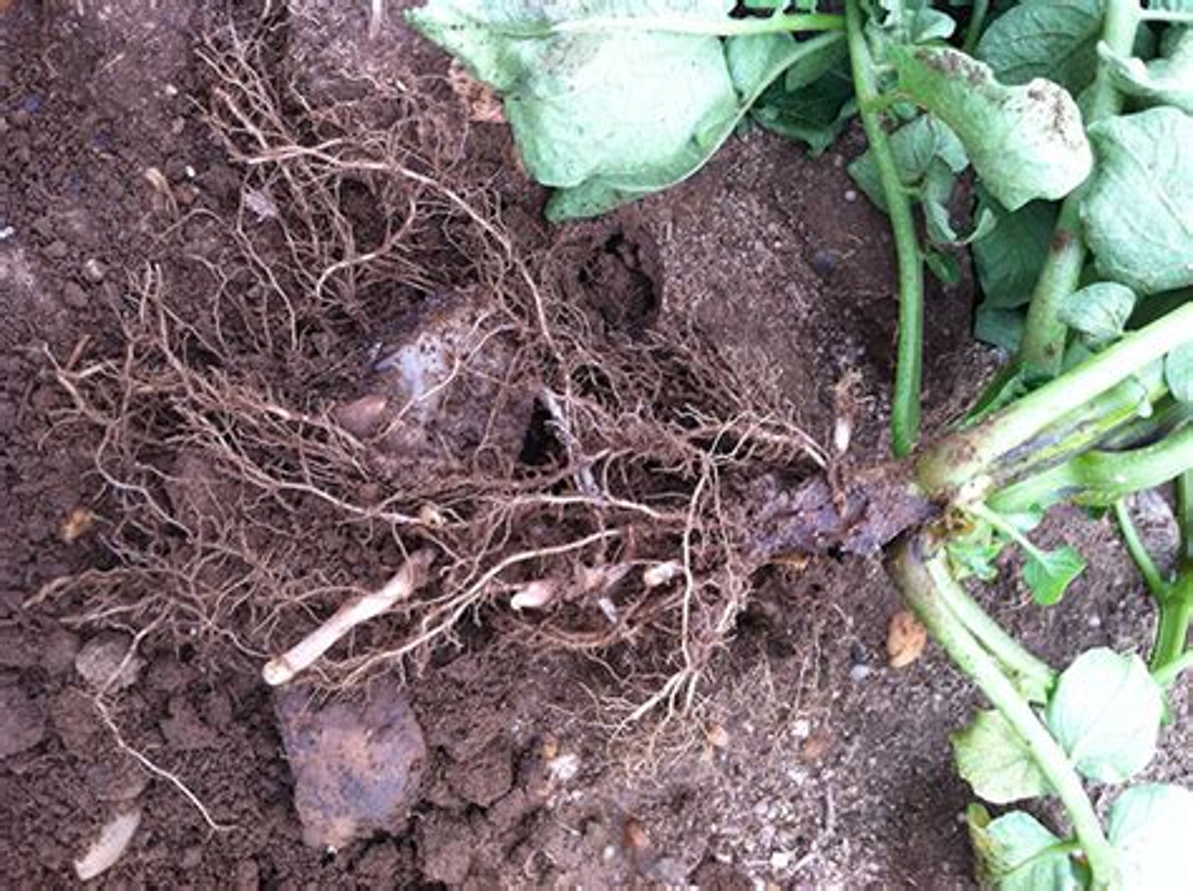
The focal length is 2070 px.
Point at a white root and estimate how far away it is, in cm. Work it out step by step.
Location: (351, 620)
Endpoints: (265, 680), (434, 557)
Apparent span = √((434 − 265)² + (680 − 557)²) = 209 px
Physical span ≈ 6.0 cm
Depth = focal length × physical span ÷ apparent span = 2070 × 6.0 ÷ 209 = 59.4 cm
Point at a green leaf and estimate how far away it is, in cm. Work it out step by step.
Location: (1002, 124)
Endpoints: (892, 49), (1080, 182)
Apparent span = √((1080 − 892)² + (182 − 49)²) = 230 px
Physical span ≈ 6.3 cm
Depth = focal length × physical span ÷ apparent span = 2070 × 6.3 ÷ 230 = 56.7 cm
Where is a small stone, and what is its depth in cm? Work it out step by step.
Location: (353, 763)
Endpoints: (348, 703), (358, 836)
Apparent span = √((358 − 348)² + (836 − 703)²) = 133 px
Physical span ≈ 4.0 cm
Depth = focal length × physical span ÷ apparent span = 2070 × 4.0 ÷ 133 = 62.3 cm
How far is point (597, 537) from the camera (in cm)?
60.1
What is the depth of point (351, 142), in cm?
62.4
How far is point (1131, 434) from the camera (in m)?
0.620
